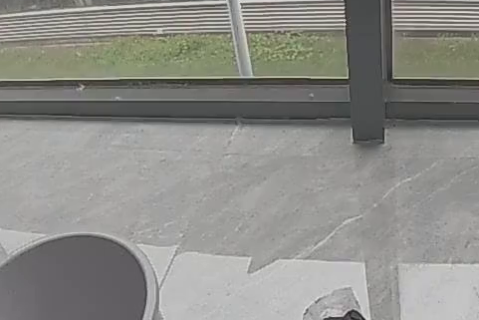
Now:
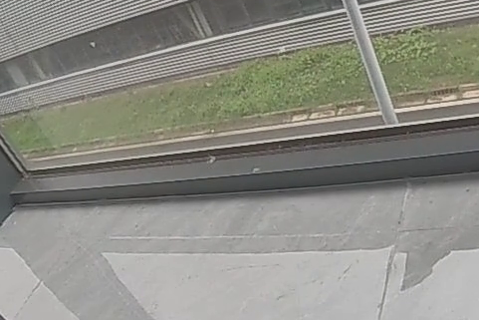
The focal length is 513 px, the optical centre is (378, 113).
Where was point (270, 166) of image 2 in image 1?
[130, 96]
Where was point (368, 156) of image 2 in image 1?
[211, 96]
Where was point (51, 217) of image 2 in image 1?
out of view
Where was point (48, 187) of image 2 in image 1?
out of view
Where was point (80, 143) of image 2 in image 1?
out of view
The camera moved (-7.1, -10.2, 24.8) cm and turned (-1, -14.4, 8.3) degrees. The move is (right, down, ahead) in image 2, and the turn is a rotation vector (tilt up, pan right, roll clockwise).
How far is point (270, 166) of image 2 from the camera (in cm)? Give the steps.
In image 1: (130, 96)
Lens distortion: too large to triangulate
Depth ≈ 100.5 cm
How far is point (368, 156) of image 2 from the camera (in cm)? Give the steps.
In image 1: (211, 96)
Lens distortion: too large to triangulate
Depth ≈ 93.7 cm
